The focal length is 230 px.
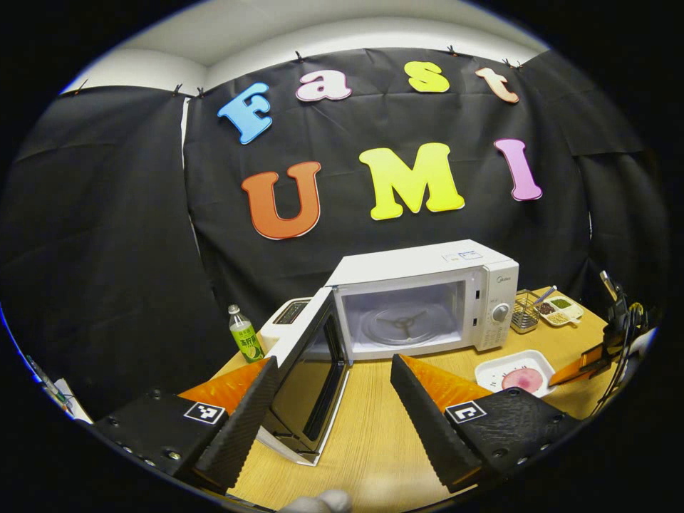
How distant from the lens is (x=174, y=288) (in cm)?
66.1

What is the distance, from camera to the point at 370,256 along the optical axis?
618 millimetres

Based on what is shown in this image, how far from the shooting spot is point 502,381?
289mm

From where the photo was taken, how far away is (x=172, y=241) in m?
0.667

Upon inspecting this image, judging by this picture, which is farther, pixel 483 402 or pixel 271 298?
pixel 271 298

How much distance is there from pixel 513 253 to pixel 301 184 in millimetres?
862

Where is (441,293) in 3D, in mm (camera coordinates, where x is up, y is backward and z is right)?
(-118, -587, 278)

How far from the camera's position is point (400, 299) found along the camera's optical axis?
2.086 feet

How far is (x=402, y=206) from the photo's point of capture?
76.3 centimetres

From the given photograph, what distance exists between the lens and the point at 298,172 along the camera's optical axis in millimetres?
761

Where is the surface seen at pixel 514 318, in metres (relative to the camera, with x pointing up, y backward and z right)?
(-0.185, -0.461, 0.460)

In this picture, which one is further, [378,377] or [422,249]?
[422,249]

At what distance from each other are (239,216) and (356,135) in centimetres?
55.3

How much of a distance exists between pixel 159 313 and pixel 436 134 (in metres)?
1.260

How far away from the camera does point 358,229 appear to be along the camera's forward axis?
78.7 cm

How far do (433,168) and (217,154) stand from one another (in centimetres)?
83.8

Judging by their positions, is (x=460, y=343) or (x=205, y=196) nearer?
(x=460, y=343)
